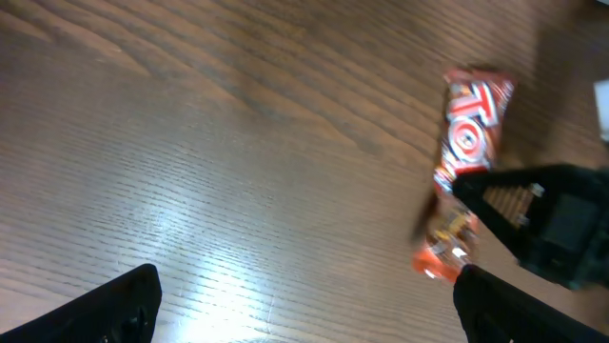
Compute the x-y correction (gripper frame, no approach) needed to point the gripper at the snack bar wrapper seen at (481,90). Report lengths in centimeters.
13.7 cm right, 2.4 cm up

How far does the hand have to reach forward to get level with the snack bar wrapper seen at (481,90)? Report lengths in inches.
around 6.9 in

